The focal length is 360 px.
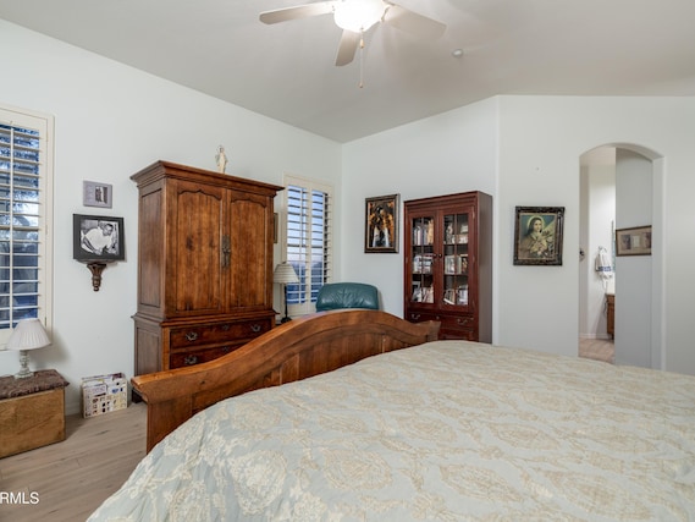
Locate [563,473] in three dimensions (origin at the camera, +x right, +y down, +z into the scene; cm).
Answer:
(52, 51, 86)

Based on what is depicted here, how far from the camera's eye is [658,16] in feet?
8.03

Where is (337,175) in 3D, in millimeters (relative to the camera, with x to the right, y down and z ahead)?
(-142, -1215, 5060)

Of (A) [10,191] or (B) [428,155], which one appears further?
(B) [428,155]

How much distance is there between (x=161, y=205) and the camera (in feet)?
9.04

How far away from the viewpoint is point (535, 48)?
111 inches

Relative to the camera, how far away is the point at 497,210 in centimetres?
369

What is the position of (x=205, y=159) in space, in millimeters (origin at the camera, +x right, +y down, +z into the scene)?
(-1453, -1039, 3629)

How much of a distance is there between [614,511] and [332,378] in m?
0.99

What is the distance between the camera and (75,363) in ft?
9.26

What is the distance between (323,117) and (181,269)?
2461 millimetres

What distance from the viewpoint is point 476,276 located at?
341 centimetres

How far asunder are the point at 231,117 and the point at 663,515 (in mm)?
4173

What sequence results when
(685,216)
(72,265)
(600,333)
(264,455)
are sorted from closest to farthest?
1. (264,455)
2. (72,265)
3. (685,216)
4. (600,333)

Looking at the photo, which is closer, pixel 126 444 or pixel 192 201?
pixel 126 444

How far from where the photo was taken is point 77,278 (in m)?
2.84

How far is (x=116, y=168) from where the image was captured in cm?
305

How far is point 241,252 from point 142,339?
1.09m

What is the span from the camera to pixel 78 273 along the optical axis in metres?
2.85

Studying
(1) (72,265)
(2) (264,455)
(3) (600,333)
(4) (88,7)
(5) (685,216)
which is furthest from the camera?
(3) (600,333)

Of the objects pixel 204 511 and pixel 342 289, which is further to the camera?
pixel 342 289

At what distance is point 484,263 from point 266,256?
2125mm

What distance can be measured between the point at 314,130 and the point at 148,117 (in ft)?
6.50
